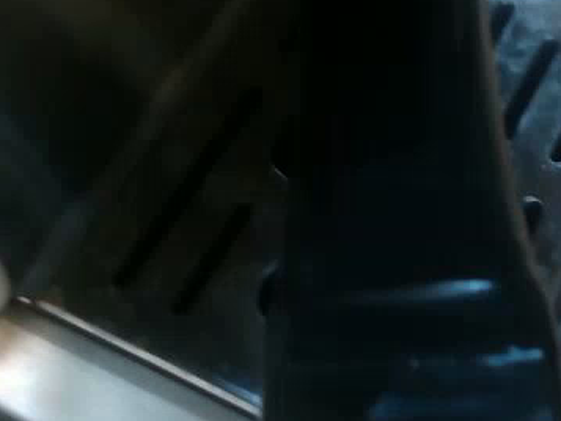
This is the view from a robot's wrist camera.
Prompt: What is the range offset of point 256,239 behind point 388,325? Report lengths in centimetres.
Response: 13.9 cm.

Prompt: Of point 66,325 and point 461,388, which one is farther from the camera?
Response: Point 66,325.

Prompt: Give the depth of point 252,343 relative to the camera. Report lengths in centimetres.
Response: 21.8 cm.

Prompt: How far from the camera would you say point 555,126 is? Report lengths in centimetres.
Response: 24.2 cm.

